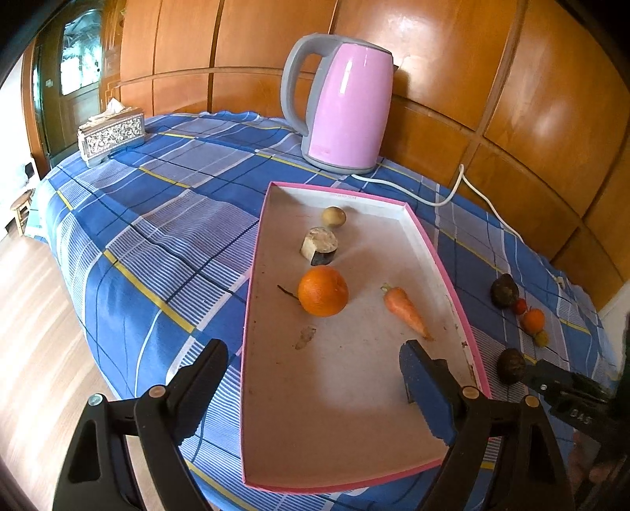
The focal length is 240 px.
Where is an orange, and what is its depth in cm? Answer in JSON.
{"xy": [322, 290], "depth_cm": 17.5}
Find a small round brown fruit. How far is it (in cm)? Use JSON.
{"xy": [333, 217], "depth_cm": 26.5}
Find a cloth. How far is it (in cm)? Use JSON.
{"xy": [149, 235], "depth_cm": 22.6}
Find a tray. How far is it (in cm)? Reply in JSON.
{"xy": [329, 419], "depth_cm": 14.5}
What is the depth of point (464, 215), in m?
0.410
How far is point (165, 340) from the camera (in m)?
0.162
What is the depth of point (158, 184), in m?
0.302
